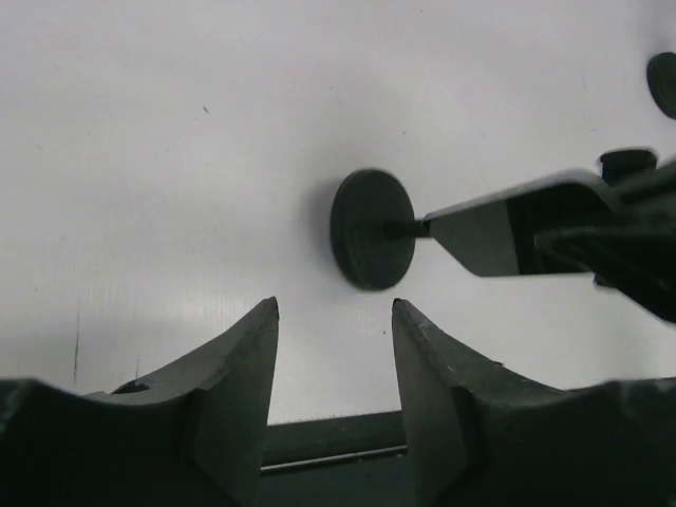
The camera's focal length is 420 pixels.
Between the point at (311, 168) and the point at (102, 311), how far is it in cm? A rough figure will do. 21
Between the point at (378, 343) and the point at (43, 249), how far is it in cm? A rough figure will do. 28
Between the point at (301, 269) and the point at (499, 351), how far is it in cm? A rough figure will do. 23
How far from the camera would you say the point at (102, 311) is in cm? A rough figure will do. 30
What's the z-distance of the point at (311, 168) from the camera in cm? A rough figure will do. 38
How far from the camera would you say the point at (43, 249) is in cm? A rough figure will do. 29
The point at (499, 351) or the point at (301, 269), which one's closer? point at (301, 269)
